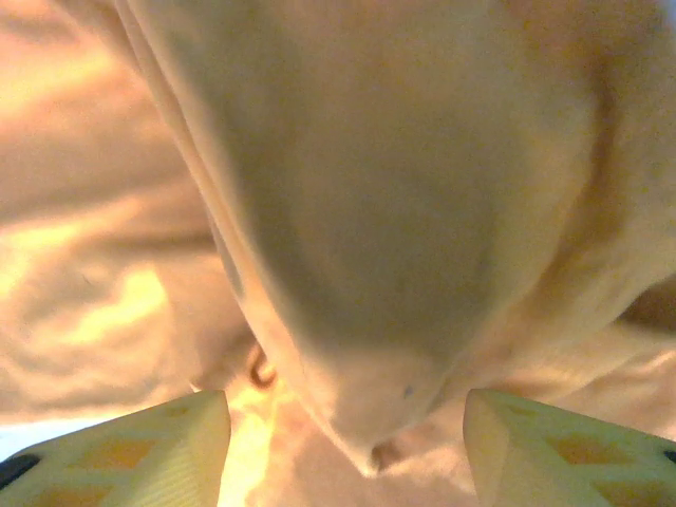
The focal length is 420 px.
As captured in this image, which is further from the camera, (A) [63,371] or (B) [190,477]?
(A) [63,371]

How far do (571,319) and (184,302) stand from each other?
0.158 m

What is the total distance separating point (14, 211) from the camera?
0.199 m

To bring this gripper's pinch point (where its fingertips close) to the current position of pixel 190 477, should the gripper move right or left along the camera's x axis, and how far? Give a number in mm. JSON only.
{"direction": "left", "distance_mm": 28}

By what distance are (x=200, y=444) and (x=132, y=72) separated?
167 millimetres

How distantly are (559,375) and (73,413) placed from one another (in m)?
0.226

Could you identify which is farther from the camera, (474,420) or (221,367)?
(221,367)

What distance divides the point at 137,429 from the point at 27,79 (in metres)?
0.195

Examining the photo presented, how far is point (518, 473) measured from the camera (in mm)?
67

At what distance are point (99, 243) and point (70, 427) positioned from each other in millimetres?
98

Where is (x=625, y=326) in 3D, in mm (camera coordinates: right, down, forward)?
(104, 25, 148)

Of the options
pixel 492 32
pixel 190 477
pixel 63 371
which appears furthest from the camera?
pixel 63 371

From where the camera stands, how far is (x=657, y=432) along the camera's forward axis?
0.156 metres

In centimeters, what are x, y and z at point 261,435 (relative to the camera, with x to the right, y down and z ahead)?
(-3.6, 8.1, 18.8)

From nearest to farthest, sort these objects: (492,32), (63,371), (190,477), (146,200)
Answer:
(190,477) → (492,32) → (146,200) → (63,371)

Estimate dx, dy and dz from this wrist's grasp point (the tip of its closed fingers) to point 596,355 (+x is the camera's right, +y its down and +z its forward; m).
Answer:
(0.092, 0.001, 0.056)

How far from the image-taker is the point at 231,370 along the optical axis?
185 mm

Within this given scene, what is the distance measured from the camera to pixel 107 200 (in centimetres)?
18.9

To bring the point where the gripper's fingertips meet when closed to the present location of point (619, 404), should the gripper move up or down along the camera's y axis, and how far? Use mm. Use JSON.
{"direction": "down", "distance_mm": 22}

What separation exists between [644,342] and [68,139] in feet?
0.830

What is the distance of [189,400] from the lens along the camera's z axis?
0.275ft

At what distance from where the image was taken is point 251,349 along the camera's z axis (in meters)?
0.181

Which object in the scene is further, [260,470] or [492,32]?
[260,470]

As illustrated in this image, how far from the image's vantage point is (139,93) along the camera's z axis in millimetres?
179

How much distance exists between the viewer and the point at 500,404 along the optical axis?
0.080m

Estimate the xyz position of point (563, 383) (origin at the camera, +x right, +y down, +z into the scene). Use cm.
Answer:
(8.2, 4.6, 15.1)

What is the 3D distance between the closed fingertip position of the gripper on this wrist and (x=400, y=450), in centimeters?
8.8
